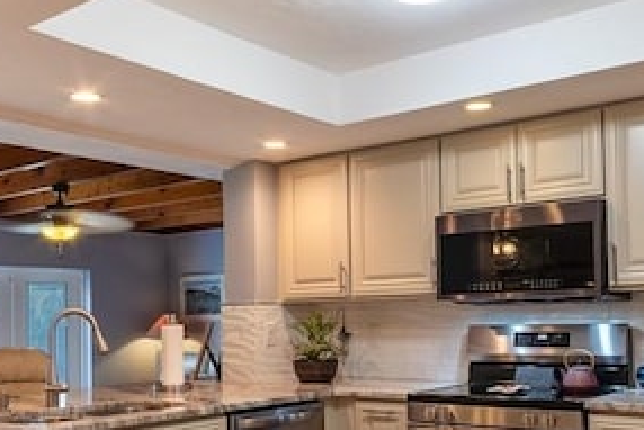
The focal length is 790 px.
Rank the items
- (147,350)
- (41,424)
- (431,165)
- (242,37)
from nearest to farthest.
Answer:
(41,424)
(242,37)
(431,165)
(147,350)

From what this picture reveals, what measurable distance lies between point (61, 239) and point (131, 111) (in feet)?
6.72

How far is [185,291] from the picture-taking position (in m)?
8.37

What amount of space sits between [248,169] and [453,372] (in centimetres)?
155

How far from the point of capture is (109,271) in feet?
26.2

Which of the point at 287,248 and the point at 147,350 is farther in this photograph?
the point at 147,350

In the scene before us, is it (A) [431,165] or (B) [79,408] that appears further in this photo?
(A) [431,165]

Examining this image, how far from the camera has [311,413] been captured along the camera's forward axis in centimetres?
352

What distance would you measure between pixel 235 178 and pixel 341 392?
1.43 meters

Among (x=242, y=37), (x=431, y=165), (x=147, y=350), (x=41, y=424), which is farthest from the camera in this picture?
(x=147, y=350)

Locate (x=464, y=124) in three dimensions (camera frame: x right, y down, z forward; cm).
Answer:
(64, -40, 361)

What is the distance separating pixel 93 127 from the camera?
142 inches

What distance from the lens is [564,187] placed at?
3.39 metres

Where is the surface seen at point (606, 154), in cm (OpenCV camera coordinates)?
(117, -24, 328)

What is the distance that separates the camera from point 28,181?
18.9 ft

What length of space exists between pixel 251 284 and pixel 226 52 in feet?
5.29

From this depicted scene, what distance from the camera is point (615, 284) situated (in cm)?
322

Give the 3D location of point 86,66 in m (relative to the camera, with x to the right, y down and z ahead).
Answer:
(-0.80, -0.50, 2.76)

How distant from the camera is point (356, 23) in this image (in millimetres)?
2993

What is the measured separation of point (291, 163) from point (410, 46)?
51.6 inches

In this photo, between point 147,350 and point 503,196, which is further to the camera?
point 147,350

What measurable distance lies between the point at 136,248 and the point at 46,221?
10.3 feet

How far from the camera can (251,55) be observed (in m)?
3.17
